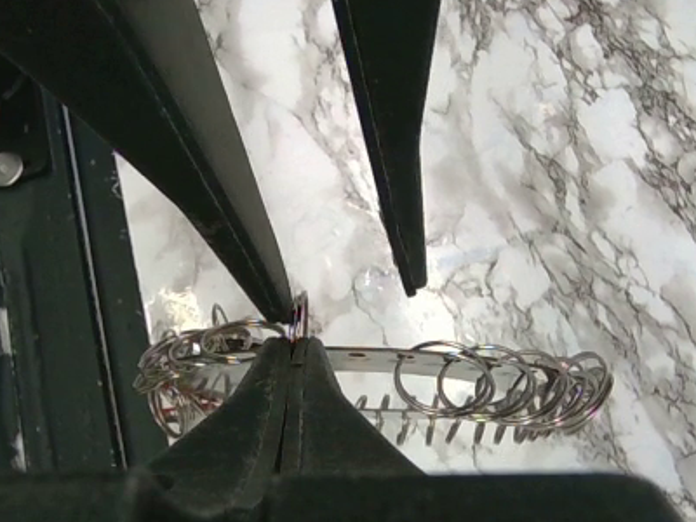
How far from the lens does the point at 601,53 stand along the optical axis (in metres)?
0.517

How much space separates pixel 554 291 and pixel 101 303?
318mm

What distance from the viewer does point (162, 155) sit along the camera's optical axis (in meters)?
0.110

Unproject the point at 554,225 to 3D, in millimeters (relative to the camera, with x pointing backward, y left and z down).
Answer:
(-476, -142, -25)

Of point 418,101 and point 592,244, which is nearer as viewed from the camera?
point 418,101

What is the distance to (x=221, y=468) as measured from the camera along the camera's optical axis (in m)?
0.079

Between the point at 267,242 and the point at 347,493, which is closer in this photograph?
the point at 347,493

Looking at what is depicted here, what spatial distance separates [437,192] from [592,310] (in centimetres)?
13.2

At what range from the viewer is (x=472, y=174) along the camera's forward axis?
49.4 cm

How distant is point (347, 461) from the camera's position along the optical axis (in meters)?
0.081

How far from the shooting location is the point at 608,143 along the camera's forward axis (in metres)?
0.493

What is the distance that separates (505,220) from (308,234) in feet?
0.454

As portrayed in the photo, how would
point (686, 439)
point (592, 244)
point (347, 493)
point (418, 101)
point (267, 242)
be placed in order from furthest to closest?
point (592, 244) > point (686, 439) > point (267, 242) > point (418, 101) > point (347, 493)

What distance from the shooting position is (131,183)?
0.517 metres

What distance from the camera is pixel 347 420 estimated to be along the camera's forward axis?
0.096m

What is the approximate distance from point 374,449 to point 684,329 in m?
0.420

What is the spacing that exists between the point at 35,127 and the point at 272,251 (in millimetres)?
467

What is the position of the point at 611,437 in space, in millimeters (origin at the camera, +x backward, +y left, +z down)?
(-428, -164, 110)

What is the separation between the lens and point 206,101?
12.4cm

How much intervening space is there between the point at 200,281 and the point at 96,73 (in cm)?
39.9

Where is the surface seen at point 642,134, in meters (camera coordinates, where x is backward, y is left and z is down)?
(-0.492, -0.210, -0.090)

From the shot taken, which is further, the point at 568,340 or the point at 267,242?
the point at 568,340

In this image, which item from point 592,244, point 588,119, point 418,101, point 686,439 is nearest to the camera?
point 418,101
